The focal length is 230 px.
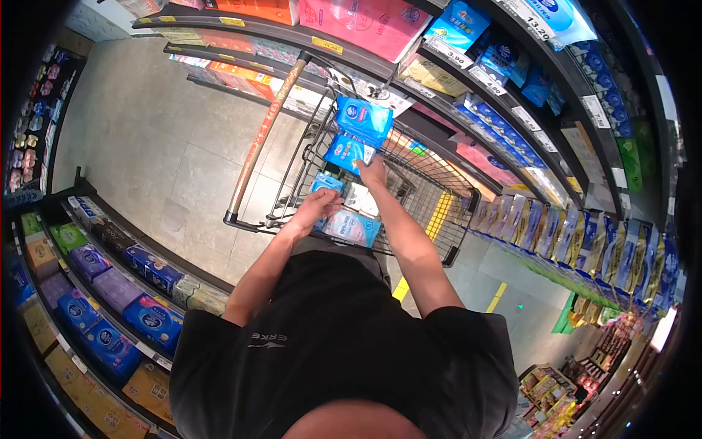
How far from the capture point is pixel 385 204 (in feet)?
1.615

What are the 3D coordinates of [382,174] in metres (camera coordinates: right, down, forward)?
(0.083, -0.113, 0.563)

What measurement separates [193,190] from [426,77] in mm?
1483

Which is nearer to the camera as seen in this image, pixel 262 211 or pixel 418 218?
pixel 418 218

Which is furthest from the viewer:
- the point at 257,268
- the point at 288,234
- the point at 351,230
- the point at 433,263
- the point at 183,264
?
the point at 183,264

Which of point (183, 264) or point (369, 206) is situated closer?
point (369, 206)

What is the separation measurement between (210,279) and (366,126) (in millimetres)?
1490

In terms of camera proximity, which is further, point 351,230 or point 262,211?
point 262,211

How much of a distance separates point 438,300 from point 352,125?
0.470 m

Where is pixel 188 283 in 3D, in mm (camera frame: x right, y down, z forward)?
(-1031, 410, 1125)

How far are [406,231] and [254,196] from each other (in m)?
1.154

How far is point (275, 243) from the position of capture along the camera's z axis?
44.4 centimetres

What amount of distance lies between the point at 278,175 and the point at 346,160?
2.701 ft

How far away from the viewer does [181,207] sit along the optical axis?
4.117 ft

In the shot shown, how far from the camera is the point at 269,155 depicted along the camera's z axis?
1.291 m

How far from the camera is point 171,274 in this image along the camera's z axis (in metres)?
1.059

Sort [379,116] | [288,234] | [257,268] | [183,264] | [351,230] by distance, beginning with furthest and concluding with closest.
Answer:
[183,264]
[351,230]
[379,116]
[288,234]
[257,268]

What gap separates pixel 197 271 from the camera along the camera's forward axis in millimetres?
1340

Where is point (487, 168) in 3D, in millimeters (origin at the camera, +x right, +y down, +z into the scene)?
(627, -231, 868)

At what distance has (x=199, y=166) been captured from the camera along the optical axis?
1.233 metres

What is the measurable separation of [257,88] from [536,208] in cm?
144.8

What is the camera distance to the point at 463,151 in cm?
88.3

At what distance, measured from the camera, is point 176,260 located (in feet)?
4.243
